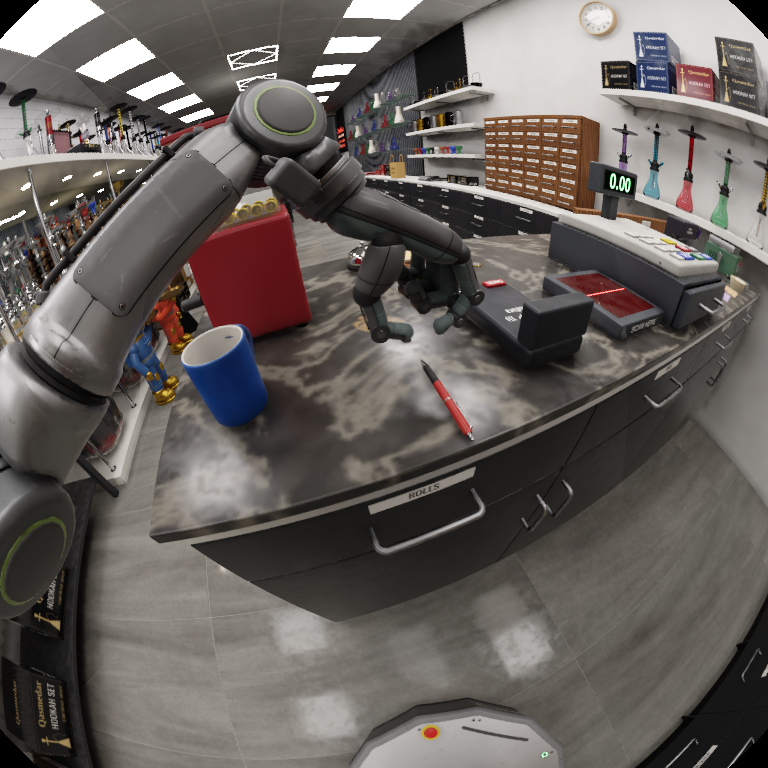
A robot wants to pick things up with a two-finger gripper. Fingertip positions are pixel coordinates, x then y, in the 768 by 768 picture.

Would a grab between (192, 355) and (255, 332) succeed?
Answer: No

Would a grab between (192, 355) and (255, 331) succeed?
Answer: No

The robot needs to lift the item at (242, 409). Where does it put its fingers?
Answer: [[188, 383], [255, 348]]

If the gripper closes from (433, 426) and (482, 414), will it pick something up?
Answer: Yes

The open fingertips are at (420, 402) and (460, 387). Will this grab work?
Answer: Yes

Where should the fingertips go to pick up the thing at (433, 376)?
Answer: [[431, 401], [456, 393]]

